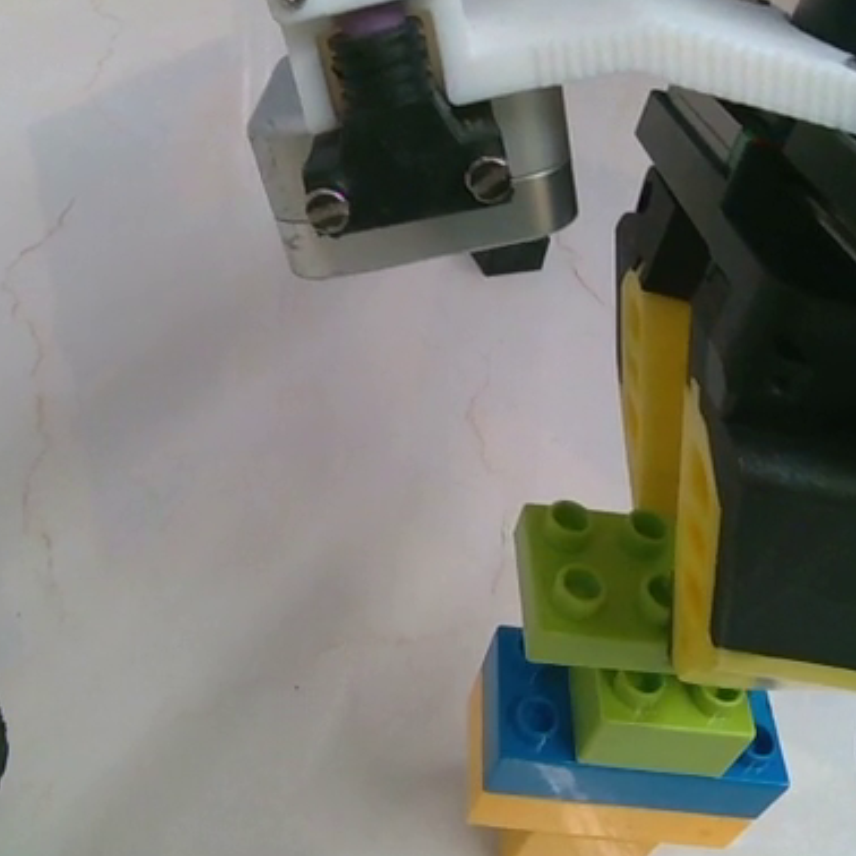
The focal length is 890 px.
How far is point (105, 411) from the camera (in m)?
0.34
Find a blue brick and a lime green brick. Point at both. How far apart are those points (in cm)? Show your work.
Blue brick: pixel (531, 757), depth ≈ 18.3 cm
Lime green brick: pixel (635, 718), depth ≈ 17.0 cm
Gap across the image ≈ 2.2 cm
Depth gap = 18.3 - 17.0 = 1.3 cm
Distance = sqrt(gap across the image^2 + depth gap^2) = sqrt(2.2^2 + 1.3^2) = 2.6 cm
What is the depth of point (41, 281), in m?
0.38
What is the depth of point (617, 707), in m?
0.17
